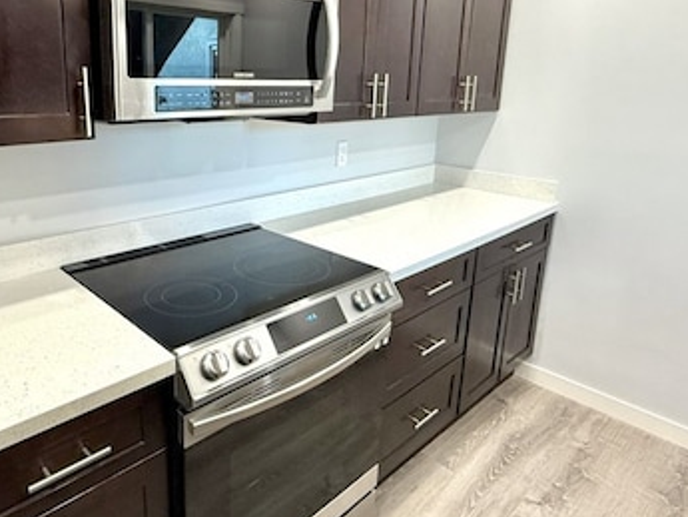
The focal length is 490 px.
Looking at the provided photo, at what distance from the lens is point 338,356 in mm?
1399

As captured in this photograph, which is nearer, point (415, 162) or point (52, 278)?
point (52, 278)

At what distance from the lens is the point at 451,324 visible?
2107mm

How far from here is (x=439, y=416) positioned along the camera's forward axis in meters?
2.26

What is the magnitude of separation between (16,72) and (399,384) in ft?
5.09

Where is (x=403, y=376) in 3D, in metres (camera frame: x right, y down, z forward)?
(0.18, 0.39, 1.90)

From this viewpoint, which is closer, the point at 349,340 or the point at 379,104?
the point at 349,340

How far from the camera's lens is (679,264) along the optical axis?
2.39 m

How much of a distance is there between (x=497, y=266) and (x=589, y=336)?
2.30ft

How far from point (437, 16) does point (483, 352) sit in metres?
1.46

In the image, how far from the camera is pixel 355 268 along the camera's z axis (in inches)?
61.6

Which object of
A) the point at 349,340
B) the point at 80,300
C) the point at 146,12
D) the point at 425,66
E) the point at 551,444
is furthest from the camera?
the point at 551,444

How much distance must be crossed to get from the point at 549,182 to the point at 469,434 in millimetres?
1223

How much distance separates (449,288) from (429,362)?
0.96ft

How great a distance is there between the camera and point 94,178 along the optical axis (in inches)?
54.9

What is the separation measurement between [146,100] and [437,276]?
122 cm

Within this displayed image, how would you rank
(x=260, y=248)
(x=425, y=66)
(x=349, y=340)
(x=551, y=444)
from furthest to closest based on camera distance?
(x=551, y=444)
(x=425, y=66)
(x=260, y=248)
(x=349, y=340)

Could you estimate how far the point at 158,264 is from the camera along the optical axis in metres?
1.47

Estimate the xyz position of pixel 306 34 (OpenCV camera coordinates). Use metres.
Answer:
(-0.12, -0.66, 1.38)

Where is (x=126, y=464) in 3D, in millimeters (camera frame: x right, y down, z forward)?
(-455, 416, 1017)

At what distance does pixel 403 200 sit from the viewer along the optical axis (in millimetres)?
2484

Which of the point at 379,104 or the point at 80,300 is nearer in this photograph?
the point at 80,300

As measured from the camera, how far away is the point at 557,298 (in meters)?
2.72
